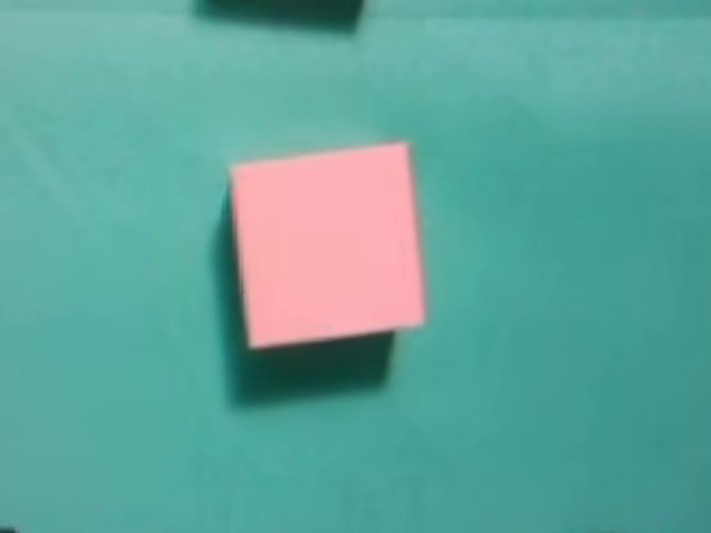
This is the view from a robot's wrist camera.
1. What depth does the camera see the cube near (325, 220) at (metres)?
~0.171m
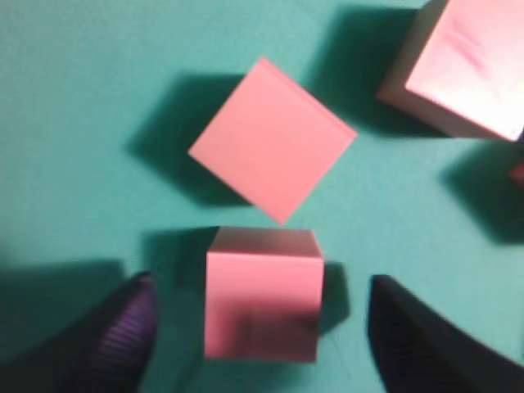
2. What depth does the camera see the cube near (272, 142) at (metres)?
~0.101m
